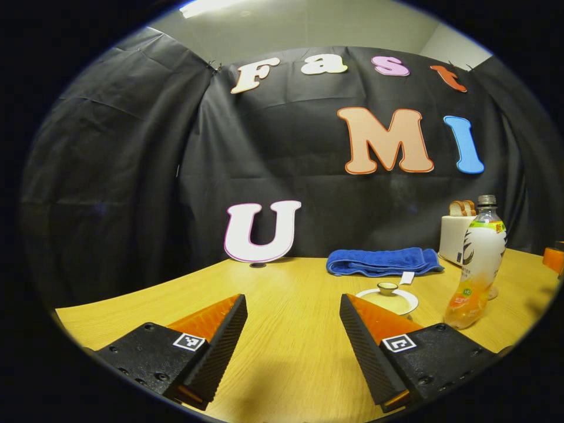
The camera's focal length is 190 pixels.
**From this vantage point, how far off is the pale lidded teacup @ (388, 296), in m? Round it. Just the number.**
0.20

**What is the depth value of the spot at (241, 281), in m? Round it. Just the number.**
0.47

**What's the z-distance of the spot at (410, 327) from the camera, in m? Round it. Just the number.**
0.07

